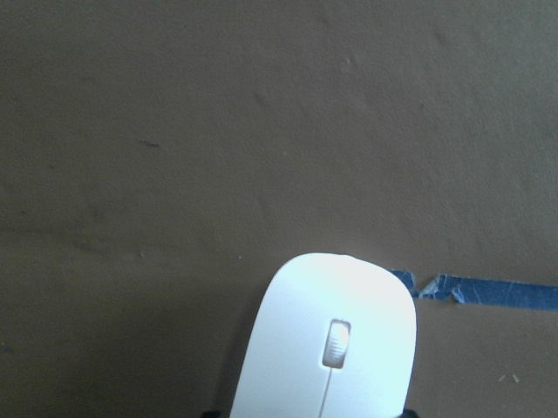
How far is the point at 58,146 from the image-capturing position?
0.150m

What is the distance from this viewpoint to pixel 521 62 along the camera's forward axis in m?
0.145

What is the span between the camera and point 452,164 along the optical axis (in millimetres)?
149

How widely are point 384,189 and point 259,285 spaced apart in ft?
0.194

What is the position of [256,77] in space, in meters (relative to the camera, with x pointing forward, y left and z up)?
(0.146, 0.008, 0.049)

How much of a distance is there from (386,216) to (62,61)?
131mm

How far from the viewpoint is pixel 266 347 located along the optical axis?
0.433ft

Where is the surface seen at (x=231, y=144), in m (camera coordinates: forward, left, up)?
(0.149, 0.018, 0.025)

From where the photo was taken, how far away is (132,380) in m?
0.160

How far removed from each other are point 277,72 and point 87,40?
0.069 m

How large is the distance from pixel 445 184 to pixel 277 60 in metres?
0.076

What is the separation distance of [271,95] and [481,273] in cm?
10.3

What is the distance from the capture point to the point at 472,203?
0.495ft

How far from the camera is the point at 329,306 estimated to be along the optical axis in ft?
0.439

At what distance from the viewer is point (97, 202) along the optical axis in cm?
15.2

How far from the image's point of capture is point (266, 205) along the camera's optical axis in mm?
152

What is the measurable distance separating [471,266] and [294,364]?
0.253 ft

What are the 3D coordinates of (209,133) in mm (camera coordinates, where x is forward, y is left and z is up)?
(149, 26, 29)
